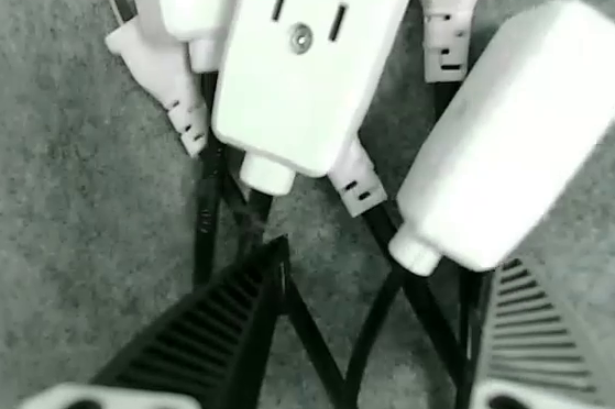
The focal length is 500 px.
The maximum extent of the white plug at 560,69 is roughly five centimetres.
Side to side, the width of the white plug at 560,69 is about three centimetres.
